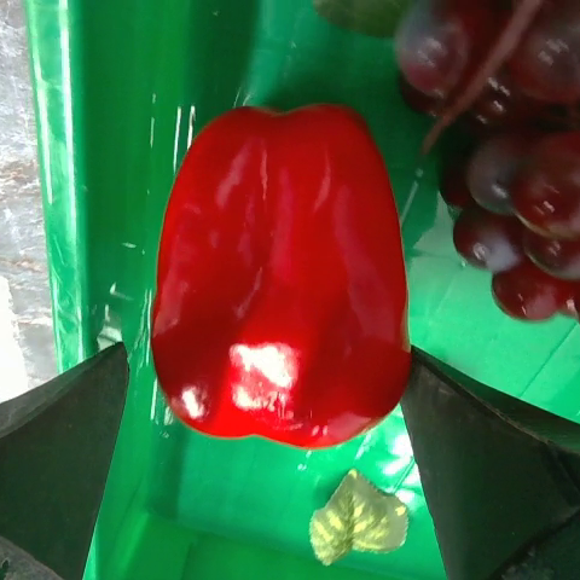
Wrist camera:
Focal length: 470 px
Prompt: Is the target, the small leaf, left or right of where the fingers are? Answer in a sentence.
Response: I'd say right.

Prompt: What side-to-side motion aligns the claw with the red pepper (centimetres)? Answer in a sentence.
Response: I'd say 0.4cm to the right.

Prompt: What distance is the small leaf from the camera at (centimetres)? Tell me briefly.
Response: Around 25.7cm.

